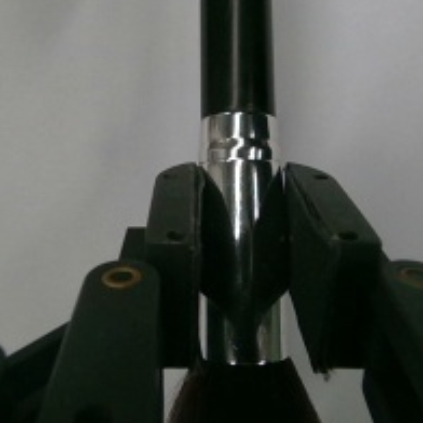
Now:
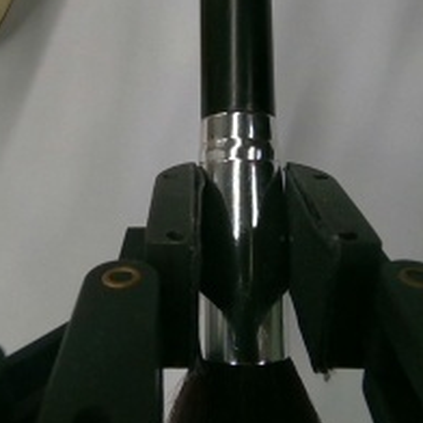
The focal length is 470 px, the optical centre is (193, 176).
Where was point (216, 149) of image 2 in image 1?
moved
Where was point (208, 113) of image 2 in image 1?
on the gripper
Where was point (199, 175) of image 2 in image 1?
on the gripper
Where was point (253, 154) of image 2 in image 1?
moved
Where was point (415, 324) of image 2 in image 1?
on the gripper
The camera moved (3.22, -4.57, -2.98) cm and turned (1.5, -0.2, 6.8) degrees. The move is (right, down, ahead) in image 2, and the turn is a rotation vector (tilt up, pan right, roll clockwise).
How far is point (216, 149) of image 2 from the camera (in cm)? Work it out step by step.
In image 1: it moved, so can't triangulate
Depth ≈ 8.8 cm
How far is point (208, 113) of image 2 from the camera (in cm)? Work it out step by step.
In image 1: it moves with the camera, so can't triangulate
Depth ≈ 8.9 cm
